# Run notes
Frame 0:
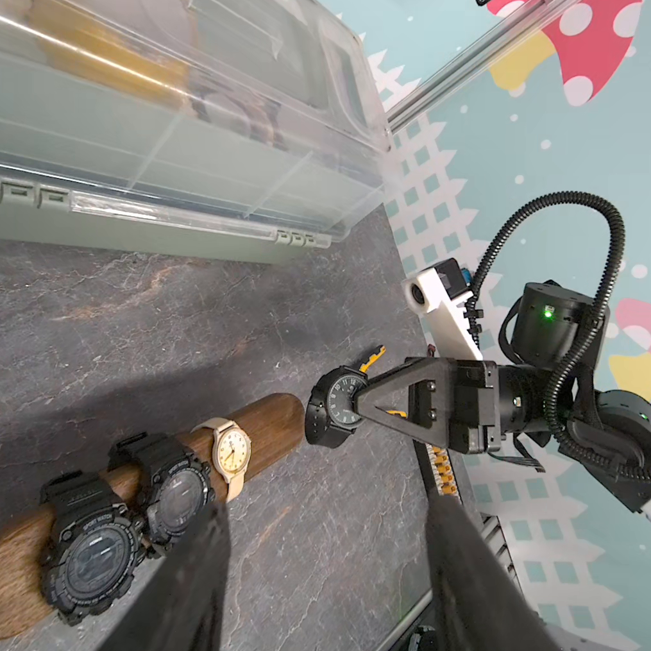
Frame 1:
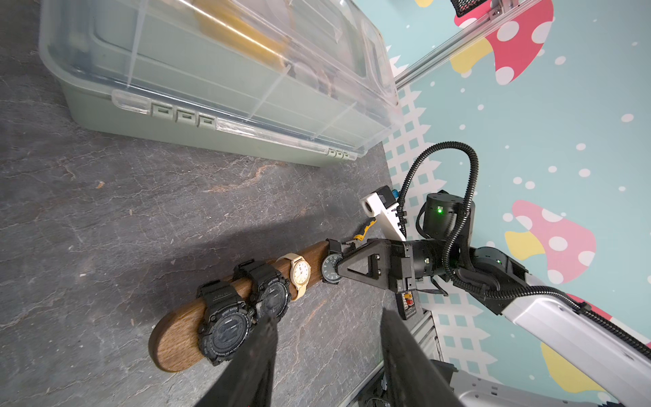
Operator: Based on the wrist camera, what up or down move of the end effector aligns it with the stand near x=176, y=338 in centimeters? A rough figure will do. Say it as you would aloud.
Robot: Down eleven centimetres.
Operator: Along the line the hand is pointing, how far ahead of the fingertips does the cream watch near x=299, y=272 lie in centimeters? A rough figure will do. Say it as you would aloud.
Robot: Seventeen centimetres.
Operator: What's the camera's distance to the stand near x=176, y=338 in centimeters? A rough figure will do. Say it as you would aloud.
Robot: Twenty centimetres.
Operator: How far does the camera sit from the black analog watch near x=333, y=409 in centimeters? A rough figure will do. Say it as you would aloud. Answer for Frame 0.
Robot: Thirty-four centimetres.
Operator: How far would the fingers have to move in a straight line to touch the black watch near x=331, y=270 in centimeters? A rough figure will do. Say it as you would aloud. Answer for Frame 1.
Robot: Twenty-six centimetres.
